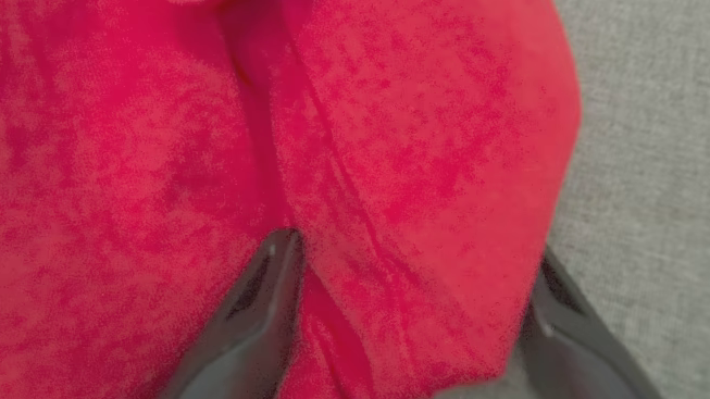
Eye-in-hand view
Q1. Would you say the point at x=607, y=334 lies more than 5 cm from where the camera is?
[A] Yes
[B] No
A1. [A] Yes

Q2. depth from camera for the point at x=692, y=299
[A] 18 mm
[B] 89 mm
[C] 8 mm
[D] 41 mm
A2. [B] 89 mm

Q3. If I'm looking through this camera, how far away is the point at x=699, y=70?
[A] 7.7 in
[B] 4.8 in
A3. [B] 4.8 in

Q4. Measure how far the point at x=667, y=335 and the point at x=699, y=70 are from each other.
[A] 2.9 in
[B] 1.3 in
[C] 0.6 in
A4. [A] 2.9 in

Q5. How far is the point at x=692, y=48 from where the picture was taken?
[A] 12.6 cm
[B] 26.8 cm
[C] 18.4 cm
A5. [A] 12.6 cm

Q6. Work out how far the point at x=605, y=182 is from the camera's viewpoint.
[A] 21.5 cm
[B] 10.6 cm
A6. [B] 10.6 cm

